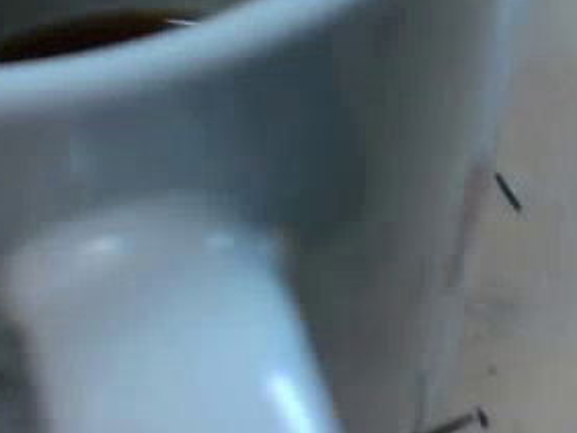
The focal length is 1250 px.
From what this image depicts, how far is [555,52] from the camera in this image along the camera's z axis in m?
0.200

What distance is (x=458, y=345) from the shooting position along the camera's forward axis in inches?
6.73

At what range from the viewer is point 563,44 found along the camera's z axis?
20.1 cm

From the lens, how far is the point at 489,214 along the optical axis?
0.606 feet
